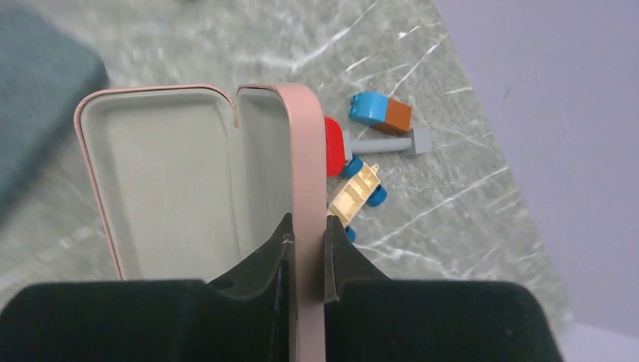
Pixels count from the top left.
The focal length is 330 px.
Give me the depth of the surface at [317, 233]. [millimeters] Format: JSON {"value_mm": 119}
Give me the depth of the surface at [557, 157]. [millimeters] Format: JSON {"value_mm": 486}
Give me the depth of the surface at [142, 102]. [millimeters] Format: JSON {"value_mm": 154}
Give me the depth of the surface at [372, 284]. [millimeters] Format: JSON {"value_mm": 33}
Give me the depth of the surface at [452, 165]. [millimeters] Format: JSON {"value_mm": 484}
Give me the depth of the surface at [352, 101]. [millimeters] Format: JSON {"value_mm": 398}
